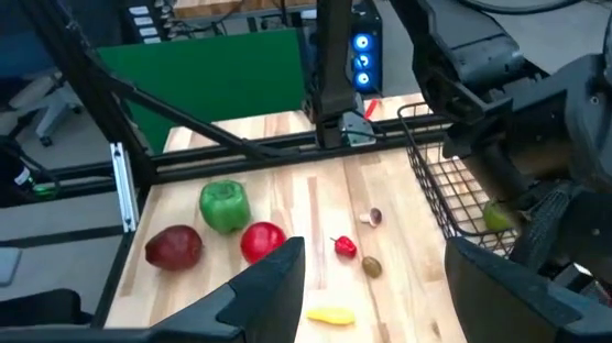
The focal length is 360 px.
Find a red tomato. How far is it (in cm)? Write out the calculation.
Pixel: (262, 236)
Edges: (242, 251), (278, 227)
Size in the image = sqrt((278 - 242)^2 + (251 - 227)^2) = 43 px
Physical size: about 6.0 cm
Distance = focal length * physical size / size in the image = 360 * 6.0 / 43 = 50.2 cm
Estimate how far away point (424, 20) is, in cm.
28.6
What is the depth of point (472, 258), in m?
0.089
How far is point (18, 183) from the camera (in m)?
0.655
